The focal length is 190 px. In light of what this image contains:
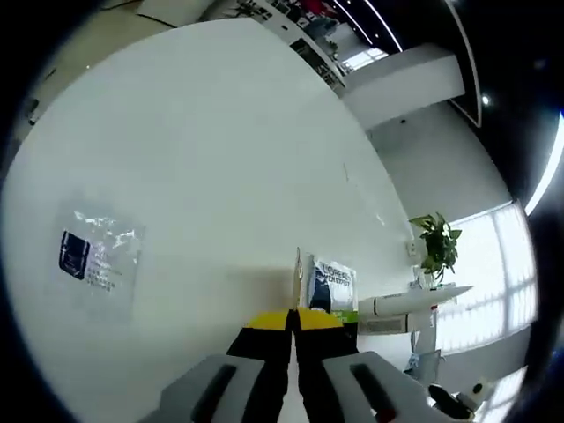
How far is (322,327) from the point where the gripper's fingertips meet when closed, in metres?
0.04

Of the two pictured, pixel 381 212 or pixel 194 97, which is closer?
pixel 194 97

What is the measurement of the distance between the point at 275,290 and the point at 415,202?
2.75 m

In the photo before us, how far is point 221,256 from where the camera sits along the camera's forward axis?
0.427ft

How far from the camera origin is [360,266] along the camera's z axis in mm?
319

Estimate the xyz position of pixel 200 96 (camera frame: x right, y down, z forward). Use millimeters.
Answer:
(-95, -134, 146)

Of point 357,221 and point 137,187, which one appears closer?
point 137,187

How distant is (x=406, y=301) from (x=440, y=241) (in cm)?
88.7

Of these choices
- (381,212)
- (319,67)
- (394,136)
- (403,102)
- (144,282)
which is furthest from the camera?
(394,136)

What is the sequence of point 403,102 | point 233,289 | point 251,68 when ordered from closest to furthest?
point 233,289
point 251,68
point 403,102

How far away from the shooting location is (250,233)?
157 mm

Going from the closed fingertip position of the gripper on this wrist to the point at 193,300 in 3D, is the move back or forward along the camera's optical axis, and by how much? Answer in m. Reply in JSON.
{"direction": "back", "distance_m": 0.021}

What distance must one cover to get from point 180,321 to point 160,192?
0.09 meters

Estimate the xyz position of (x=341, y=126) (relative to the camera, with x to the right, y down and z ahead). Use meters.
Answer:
(0.159, -0.303, 0.511)

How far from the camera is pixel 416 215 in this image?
7.071 feet

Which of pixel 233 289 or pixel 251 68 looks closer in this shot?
pixel 233 289

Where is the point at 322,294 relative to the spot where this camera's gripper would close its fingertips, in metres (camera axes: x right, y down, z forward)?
(0.040, 0.031, 0.077)

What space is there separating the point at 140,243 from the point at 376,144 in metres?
3.56

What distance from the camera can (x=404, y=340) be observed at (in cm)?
54.9

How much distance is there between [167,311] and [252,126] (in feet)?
0.67

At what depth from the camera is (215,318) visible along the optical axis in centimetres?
11.0

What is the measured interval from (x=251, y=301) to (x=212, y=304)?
3.4cm

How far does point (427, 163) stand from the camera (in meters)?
2.18

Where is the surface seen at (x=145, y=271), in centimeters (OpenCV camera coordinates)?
(-8.8, 2.9, 8.5)

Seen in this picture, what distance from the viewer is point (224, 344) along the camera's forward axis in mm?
107

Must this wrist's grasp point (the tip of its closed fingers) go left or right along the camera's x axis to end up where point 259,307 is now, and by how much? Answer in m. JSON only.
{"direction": "left", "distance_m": 0.023}

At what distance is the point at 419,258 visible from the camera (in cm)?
86.8
